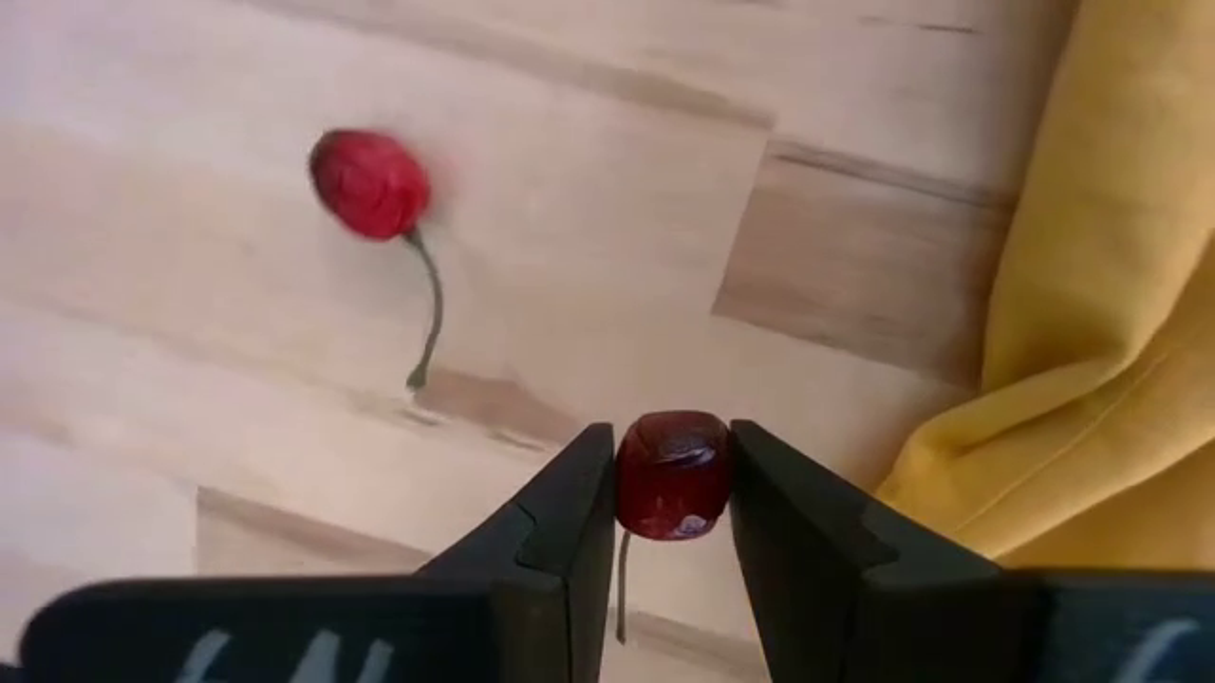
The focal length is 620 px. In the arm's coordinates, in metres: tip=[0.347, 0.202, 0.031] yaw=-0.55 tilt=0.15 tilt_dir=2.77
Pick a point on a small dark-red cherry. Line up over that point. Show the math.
Small dark-red cherry: at (669, 473)
Spot straight below the gripper: (675, 449)
Error right in the picture: about 0.000 m
Error up in the picture: about 0.004 m
Picture right, in the arm's axes = (cos(yaw), sin(yaw)) = (cos(-0.55), sin(-0.55)) = (0.853, -0.523)
Picture up, in the arm's axes = (-sin(yaw), cos(yaw)) = (0.523, 0.853)
Move = error right * picture right + error up * picture up = 0.000 * (0.853, -0.523) + 0.004 * (0.523, 0.853) = (0.002, 0.003) m
New position = tip + move = (0.347, 0.202) + (0.002, 0.003) = (0.349, 0.205) m
Distance to move = sqrt(0.002^2 + 0.003^2) = 0.004 m
Lined up before the move (within 0.02 m)? 0.004 < 0.02, so yes
